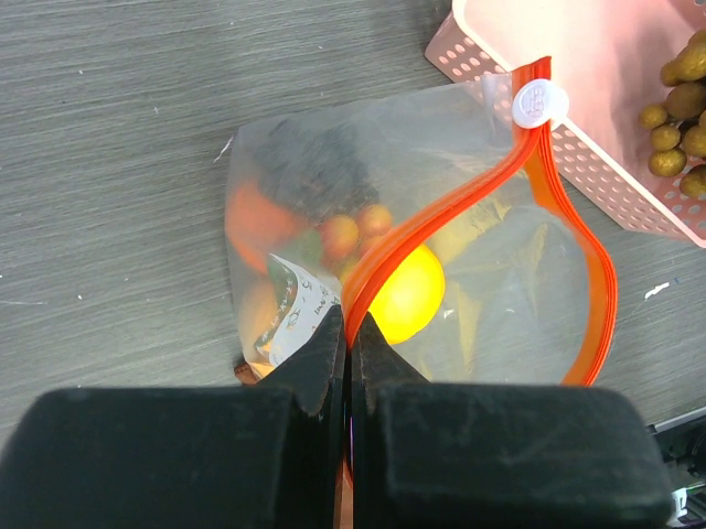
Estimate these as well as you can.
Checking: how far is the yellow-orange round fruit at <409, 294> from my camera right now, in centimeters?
30.1
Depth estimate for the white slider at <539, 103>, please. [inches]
5.3
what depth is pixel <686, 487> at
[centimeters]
49.0
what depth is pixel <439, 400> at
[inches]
1.3
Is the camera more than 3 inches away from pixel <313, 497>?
no
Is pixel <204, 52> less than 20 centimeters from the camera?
no
